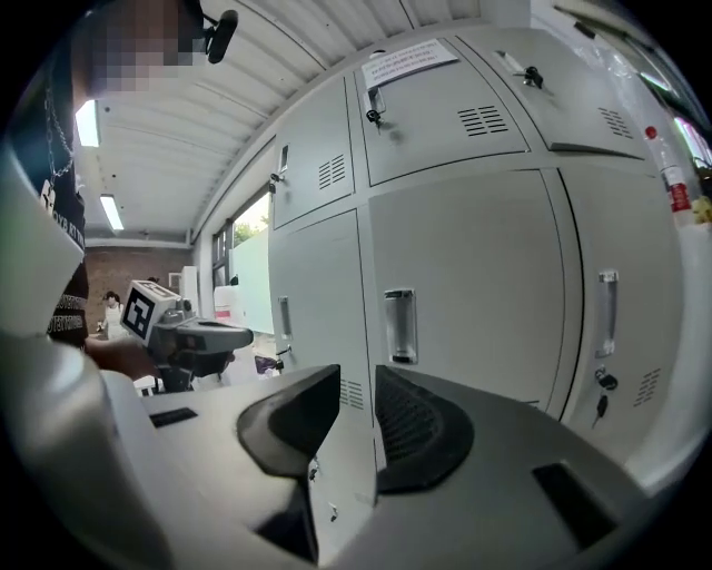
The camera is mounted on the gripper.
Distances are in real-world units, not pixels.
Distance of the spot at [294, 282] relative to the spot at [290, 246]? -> Straight line: 8.6 cm.
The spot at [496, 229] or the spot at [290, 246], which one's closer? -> It looks like the spot at [496, 229] is nearer.
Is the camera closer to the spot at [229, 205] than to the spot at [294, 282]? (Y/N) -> N
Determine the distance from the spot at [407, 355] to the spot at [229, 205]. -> roughly 300.8 cm
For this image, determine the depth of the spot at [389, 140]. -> 24.1 cm or so.
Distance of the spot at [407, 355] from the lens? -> Roughly 23.3 cm.
